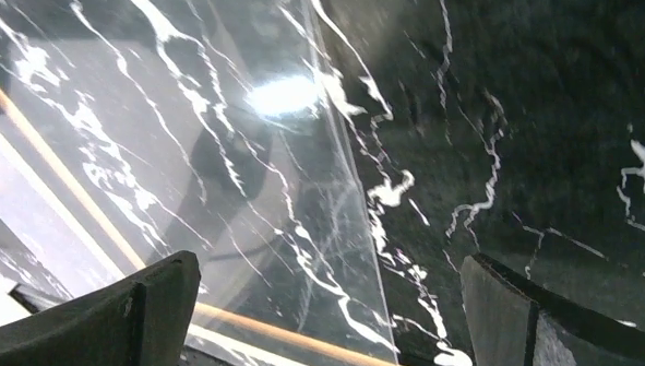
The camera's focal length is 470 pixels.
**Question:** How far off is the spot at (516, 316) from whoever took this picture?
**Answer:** From the viewpoint of this photo, the spot at (516, 316) is 98 mm away.

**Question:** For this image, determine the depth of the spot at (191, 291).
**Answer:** From where the picture was taken, the spot at (191, 291) is about 144 mm away.

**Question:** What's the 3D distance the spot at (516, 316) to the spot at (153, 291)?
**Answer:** A string stretched from the spot at (516, 316) to the spot at (153, 291) would measure 84 mm.

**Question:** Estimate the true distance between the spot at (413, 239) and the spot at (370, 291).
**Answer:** In the real scene, the spot at (413, 239) and the spot at (370, 291) are separated by 49 mm, point to point.

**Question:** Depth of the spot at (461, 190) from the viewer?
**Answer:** The spot at (461, 190) appears at a camera distance of 143 mm.

